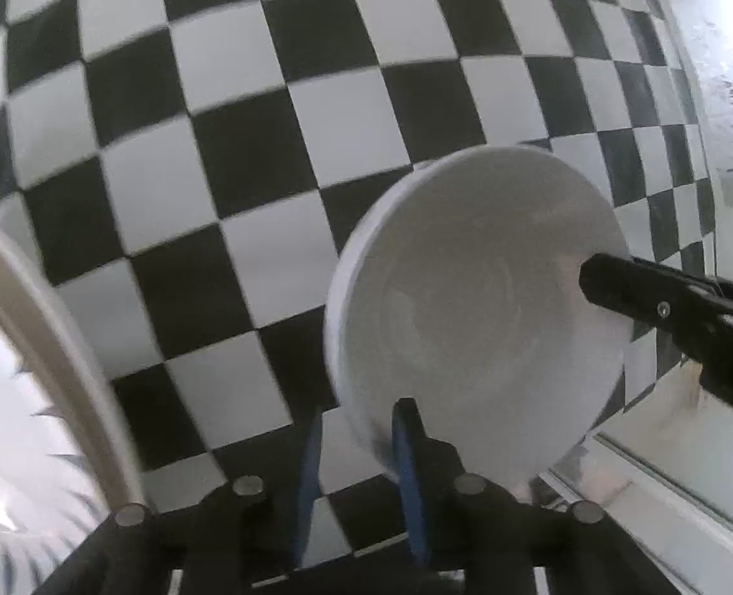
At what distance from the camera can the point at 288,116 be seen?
12.5 centimetres

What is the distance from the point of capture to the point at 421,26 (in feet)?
0.43

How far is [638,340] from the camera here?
0.19 m

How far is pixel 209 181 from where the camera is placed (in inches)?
4.81

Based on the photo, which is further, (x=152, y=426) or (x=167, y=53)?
(x=152, y=426)

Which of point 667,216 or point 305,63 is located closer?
point 305,63

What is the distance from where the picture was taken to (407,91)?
134 mm

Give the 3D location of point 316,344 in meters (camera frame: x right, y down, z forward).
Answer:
(-0.018, 0.017, 0.143)

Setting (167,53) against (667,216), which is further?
(667,216)

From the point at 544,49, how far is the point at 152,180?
176mm

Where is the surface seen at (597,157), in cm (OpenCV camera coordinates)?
(11.4, -6.9, 16.2)

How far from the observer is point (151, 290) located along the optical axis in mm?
123

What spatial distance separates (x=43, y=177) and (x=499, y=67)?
0.18m

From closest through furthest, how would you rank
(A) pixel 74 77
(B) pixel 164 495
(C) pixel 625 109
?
(A) pixel 74 77 < (B) pixel 164 495 < (C) pixel 625 109

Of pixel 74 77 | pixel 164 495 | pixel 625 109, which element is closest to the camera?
pixel 74 77

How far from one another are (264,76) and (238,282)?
74 millimetres

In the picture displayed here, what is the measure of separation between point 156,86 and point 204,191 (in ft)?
0.14

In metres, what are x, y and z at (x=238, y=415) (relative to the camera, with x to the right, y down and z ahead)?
(-0.048, 0.045, 0.140)

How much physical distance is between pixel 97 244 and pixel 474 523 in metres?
0.14

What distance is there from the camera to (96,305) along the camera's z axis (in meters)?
0.12

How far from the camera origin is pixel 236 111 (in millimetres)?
120

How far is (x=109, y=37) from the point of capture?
0.326 feet

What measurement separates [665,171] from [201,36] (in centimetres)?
24.8
